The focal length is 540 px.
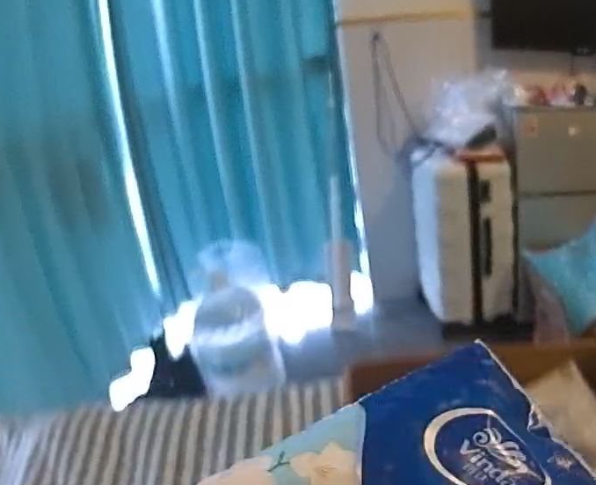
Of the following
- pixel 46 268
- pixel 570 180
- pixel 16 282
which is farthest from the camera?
pixel 570 180

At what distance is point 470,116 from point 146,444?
1529mm

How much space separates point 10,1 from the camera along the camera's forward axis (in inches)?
54.19

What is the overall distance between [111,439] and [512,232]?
150.1 cm

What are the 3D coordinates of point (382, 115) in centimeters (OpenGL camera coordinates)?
(30.3, 48.8, -202.1)

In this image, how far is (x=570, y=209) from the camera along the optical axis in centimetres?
167.8

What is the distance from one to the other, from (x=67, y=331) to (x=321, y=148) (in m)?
1.173

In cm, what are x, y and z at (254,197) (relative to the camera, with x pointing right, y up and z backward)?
(-17.8, 18.4, -220.3)

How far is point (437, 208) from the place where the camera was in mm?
1706

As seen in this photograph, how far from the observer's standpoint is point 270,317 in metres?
1.786

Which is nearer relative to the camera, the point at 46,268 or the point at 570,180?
the point at 46,268

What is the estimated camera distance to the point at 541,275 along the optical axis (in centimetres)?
149.5

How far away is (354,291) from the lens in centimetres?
223.6

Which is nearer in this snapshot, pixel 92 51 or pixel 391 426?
pixel 391 426

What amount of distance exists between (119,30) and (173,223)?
0.838 meters

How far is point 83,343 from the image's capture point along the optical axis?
1.652 meters

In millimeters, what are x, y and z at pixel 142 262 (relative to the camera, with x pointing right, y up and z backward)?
(-643, -61, -2191)

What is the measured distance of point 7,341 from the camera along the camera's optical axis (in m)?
1.273

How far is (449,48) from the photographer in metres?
1.906

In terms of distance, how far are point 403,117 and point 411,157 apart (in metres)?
0.162

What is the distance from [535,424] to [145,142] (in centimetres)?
219.1

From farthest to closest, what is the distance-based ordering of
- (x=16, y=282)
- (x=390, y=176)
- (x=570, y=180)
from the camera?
(x=390, y=176) > (x=570, y=180) > (x=16, y=282)

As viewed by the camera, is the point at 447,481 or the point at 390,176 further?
the point at 390,176
